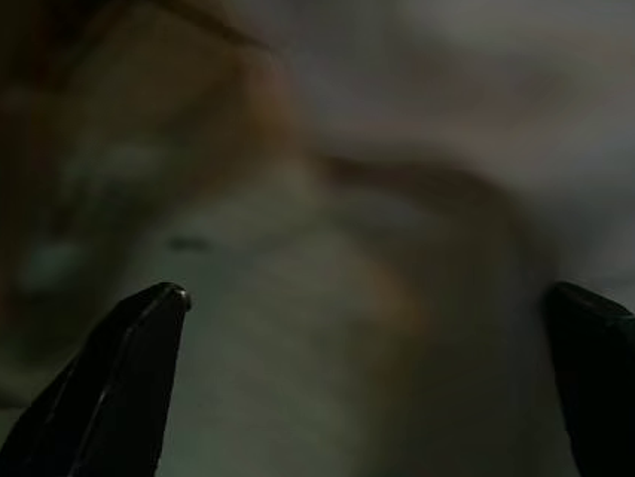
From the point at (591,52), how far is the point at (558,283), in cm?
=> Best guess: 3.8 cm.
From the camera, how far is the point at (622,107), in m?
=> It's roughly 0.098 m from the lens.
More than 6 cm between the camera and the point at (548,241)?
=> yep
